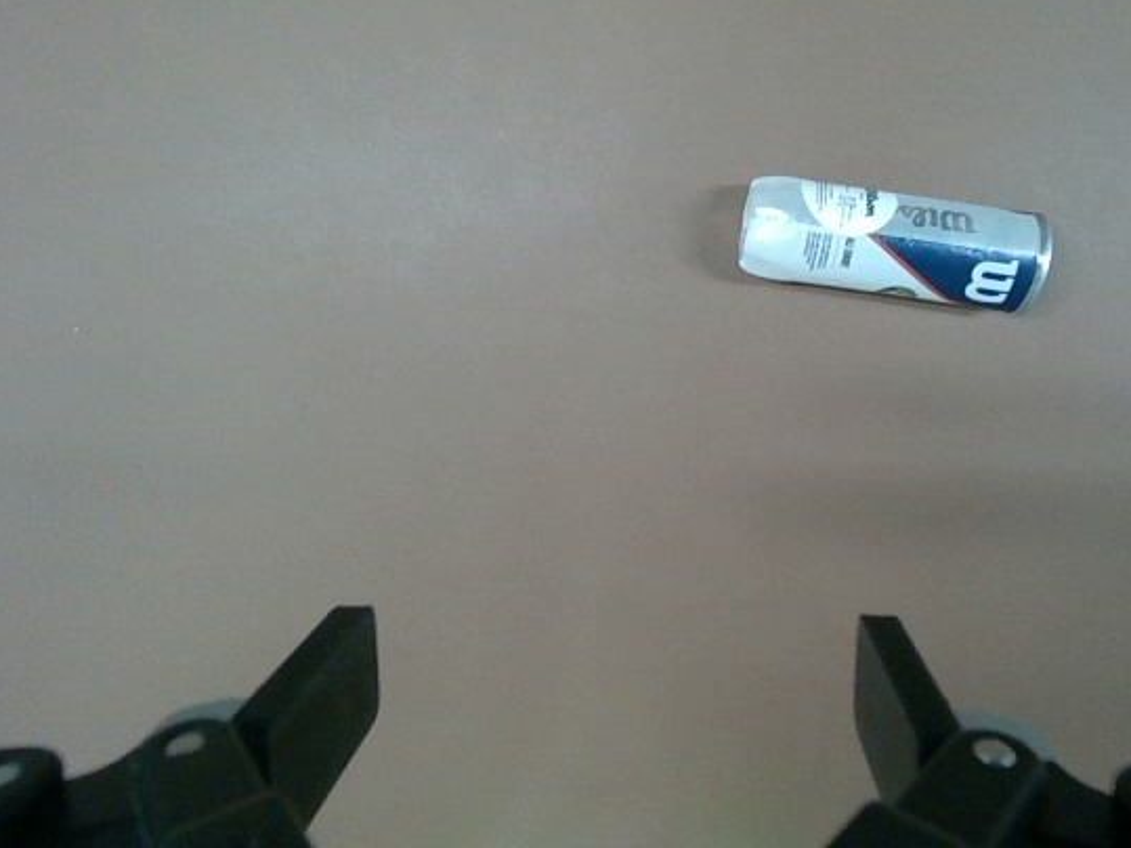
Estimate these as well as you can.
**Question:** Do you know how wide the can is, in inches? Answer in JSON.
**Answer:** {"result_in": 2.8}

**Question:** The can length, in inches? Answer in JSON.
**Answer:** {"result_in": 8.5}

